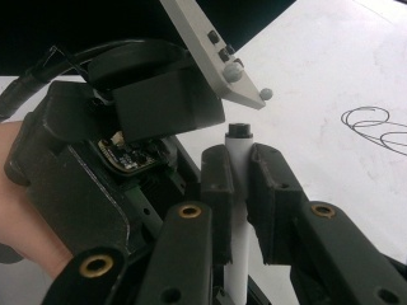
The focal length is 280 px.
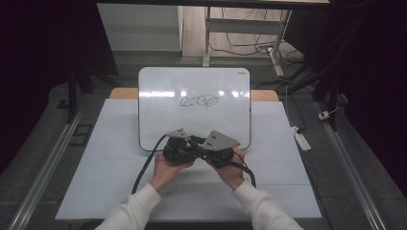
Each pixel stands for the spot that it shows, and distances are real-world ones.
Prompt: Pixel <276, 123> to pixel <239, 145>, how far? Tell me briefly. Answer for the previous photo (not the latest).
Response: Roughly 0.165 m.

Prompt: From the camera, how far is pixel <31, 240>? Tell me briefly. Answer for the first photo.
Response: I'd say 0.103 m.

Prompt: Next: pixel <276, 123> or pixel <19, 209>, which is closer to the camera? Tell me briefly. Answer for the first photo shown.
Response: That would be pixel <19, 209>.

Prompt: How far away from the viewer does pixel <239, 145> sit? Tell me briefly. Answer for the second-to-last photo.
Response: 0.101 m, roughly.

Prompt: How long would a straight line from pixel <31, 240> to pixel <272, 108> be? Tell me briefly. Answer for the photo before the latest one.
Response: It's about 0.220 m.

